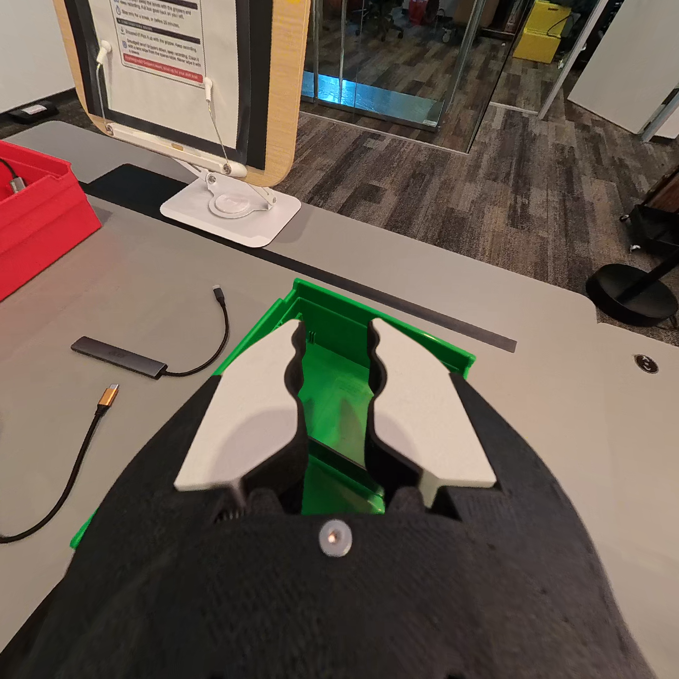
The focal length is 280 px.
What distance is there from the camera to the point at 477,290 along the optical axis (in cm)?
48.0

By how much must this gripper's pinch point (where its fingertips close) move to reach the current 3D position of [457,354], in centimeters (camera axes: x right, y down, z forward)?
(12.1, 2.3, 14.6)

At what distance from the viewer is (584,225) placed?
1865 millimetres

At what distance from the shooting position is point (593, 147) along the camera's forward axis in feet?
8.348

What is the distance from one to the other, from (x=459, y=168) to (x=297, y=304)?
243.2cm

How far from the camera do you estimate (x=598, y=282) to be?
1456 millimetres

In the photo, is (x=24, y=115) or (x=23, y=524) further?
(x=24, y=115)

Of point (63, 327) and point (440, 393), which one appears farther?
point (63, 327)

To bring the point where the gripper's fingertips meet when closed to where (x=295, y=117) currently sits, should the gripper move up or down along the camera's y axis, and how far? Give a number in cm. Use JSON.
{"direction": "up", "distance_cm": 25.1}

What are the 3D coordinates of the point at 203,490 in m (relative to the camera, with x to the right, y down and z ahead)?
(-0.029, 0.033, 0.062)

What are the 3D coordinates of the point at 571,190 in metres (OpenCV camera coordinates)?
(1.716, -1.104, 2.106)

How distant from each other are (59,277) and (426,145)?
2.684m

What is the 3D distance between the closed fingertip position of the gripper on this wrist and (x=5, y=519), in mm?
382

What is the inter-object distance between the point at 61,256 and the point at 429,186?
2.102 m

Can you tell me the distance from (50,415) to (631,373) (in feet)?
2.609

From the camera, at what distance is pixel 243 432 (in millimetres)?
74

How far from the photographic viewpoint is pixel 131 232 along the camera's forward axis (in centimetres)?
49.0

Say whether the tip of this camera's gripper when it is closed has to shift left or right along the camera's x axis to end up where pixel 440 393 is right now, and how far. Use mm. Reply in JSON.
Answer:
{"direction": "right", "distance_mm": 32}

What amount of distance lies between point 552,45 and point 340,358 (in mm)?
5849

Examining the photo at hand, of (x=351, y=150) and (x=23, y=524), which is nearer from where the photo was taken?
(x=23, y=524)

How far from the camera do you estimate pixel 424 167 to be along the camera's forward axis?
214.1cm

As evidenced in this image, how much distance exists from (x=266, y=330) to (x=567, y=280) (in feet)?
6.078

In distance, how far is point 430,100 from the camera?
9.038ft

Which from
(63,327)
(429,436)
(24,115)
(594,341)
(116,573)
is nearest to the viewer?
(116,573)

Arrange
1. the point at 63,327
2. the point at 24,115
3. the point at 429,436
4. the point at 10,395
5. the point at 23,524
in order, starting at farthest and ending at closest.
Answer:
the point at 24,115 → the point at 63,327 → the point at 10,395 → the point at 23,524 → the point at 429,436

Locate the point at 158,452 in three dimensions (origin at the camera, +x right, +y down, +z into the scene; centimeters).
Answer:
(-4.4, 2.7, 6.9)

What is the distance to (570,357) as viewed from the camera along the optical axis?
420 mm
